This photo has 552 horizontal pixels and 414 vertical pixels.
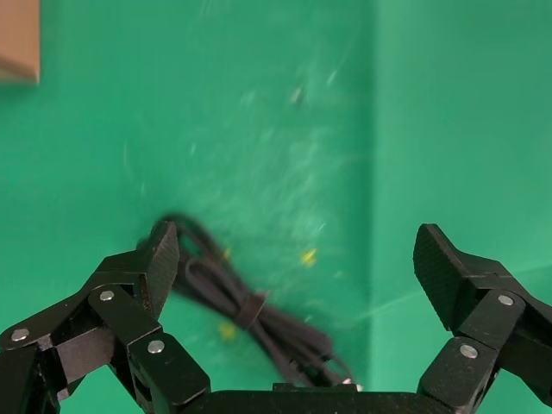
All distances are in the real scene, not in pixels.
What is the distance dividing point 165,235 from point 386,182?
0.604 feet

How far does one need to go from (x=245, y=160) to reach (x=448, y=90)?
0.509ft

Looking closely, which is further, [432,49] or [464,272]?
[432,49]

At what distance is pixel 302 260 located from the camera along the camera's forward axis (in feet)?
0.930

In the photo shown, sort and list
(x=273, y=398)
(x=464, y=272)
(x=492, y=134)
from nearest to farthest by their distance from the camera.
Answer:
(x=273, y=398), (x=464, y=272), (x=492, y=134)

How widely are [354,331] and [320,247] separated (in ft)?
0.228

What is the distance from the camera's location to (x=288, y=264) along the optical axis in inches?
11.19

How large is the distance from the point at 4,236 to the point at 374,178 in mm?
299

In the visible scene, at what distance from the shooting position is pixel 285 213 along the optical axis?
0.282m

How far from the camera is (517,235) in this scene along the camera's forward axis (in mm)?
269

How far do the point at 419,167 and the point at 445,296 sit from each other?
6.44 inches

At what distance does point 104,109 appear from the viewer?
0.952 ft

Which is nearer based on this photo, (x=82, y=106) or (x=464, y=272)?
(x=464, y=272)

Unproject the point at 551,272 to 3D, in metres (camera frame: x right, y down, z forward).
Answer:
(0.200, 0.047, 0.269)

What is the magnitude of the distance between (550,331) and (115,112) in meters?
0.295

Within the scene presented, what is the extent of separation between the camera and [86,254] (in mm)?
299

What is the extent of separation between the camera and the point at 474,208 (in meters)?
0.271

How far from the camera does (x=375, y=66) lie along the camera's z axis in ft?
0.890

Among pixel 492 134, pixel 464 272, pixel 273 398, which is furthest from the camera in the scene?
pixel 492 134

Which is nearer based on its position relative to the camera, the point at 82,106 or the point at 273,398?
the point at 273,398

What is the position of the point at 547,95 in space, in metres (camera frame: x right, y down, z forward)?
(0.191, -0.079, 0.262)

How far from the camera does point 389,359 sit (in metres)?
0.283

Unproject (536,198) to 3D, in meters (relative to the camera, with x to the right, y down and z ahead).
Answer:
(0.186, -0.006, 0.267)
